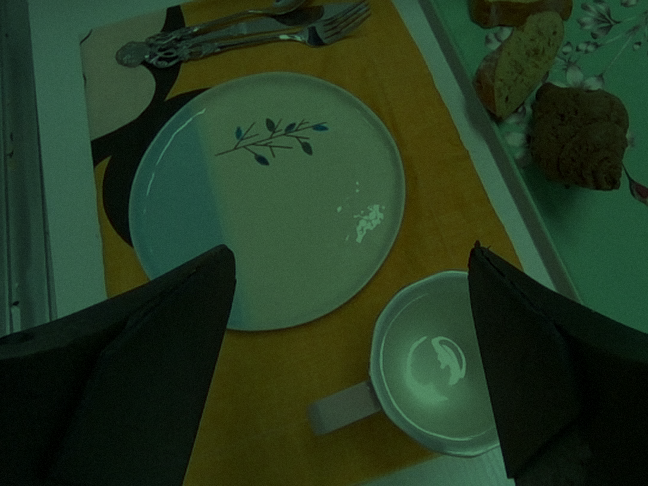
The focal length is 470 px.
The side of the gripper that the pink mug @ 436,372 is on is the right.
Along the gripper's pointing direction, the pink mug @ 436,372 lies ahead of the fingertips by 2.7 centimetres.
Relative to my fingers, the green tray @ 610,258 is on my right.
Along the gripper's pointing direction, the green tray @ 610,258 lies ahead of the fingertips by 10.5 centimetres.
